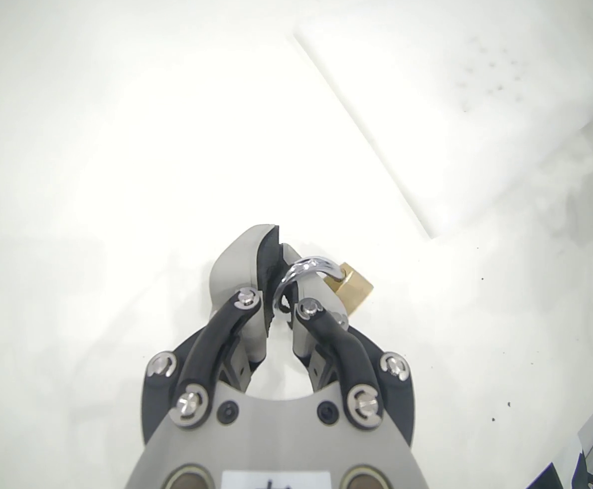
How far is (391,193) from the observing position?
18.4cm

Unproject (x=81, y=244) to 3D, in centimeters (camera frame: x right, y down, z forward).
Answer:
(-14.1, 0.0, 14.3)

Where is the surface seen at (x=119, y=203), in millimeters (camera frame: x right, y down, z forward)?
(-118, -27, 150)

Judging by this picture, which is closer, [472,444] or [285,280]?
[285,280]

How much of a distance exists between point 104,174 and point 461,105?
286 mm

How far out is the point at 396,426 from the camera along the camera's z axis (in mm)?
60

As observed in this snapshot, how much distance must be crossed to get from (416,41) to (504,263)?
0.203m

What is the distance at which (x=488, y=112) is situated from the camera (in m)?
0.209

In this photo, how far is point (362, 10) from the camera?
0.199 meters

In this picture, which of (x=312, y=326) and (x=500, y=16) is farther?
(x=500, y=16)

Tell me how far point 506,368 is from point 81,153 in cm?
35.9

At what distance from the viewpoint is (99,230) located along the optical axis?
0.479 feet

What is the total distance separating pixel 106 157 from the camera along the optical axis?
5.94 inches

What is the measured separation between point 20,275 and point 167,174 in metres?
0.117

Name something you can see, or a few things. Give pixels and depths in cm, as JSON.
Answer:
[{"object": "brass-looking metal lock", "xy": [355, 289], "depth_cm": 13.7}, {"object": "glossy chrome shackle", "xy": [311, 264], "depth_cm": 10.7}]

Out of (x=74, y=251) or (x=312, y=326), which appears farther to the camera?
(x=74, y=251)

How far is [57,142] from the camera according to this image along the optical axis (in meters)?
0.146

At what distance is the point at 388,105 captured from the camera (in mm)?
191
